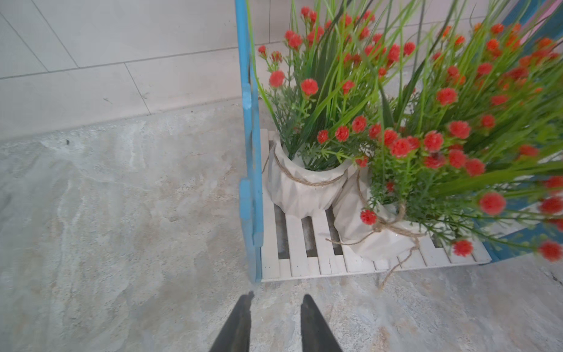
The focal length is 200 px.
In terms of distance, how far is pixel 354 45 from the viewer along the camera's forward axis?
136 millimetres

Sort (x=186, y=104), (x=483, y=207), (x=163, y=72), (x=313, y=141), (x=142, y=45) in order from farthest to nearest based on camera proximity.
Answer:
(x=186, y=104), (x=163, y=72), (x=142, y=45), (x=313, y=141), (x=483, y=207)

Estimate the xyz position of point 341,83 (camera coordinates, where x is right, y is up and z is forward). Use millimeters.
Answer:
(36, 52, 127)

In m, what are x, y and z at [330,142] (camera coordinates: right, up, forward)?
(0.035, 0.022, 0.146)

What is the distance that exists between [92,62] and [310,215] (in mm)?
371

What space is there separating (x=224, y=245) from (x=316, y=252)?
108mm

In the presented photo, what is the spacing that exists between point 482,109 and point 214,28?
0.344m

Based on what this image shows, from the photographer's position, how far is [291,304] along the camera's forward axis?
211 millimetres

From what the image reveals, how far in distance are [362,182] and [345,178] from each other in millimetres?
27

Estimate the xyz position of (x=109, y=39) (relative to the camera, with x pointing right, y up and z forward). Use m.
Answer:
(-0.240, 0.178, 0.285)

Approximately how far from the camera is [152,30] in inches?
11.59

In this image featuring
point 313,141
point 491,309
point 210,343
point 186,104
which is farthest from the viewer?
point 186,104

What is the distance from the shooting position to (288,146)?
19.0cm

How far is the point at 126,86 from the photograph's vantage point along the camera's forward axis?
33.0 cm

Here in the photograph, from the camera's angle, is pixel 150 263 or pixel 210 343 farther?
pixel 150 263

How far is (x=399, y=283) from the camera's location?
22.9 cm

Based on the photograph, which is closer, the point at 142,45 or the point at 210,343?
the point at 210,343

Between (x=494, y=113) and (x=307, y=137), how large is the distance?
4.24 inches

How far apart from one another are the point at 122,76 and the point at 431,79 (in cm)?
40.2

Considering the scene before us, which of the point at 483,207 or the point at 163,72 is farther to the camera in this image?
the point at 163,72

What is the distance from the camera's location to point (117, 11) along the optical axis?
0.881 feet

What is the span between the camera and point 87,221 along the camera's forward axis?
243 millimetres

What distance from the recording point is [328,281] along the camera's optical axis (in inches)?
8.85
